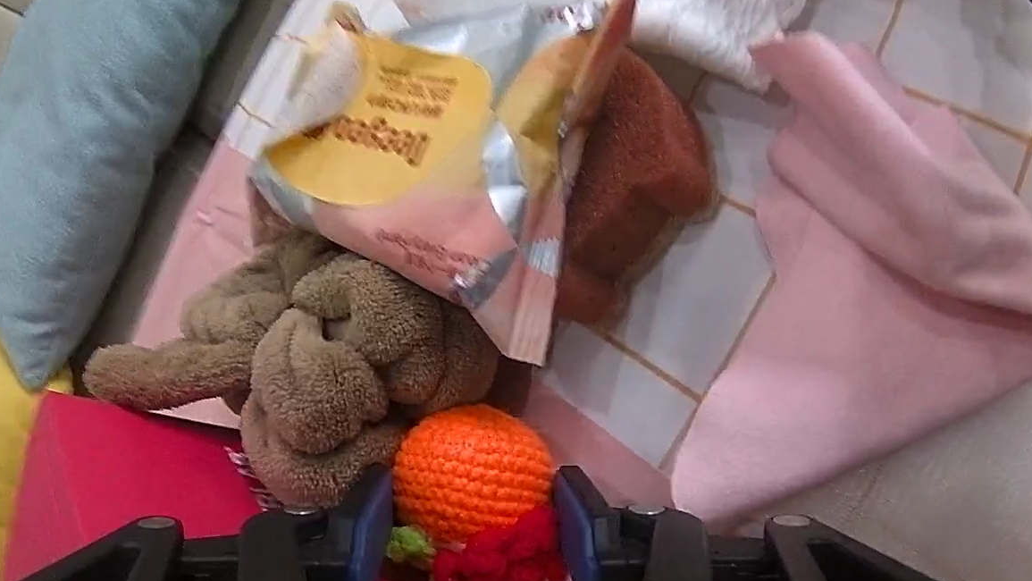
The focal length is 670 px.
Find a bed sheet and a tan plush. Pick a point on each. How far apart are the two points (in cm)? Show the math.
Bed sheet: at (1011, 75), depth: about 11.8 cm
Tan plush: at (325, 353), depth: about 15.3 cm
Difference in the image plane: about 18.1 cm
Depth difference = 15.3 - 11.8 = 3.5 cm
Total distance = sqrt(difference in the image plane^2 + depth difference^2) = sqrt(18.1^2 + 3.5^2) = 18.4 cm
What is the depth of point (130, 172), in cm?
40.5
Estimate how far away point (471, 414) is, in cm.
16.1
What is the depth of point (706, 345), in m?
0.162
